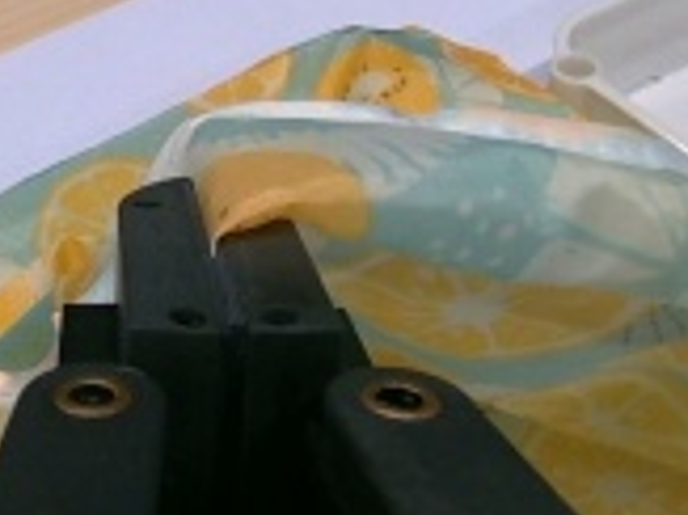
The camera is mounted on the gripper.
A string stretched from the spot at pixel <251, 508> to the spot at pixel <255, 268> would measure 25 millimeters.
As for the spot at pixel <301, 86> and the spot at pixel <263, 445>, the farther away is the spot at pixel <301, 86>.
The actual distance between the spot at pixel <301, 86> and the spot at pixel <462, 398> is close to 258 millimeters.
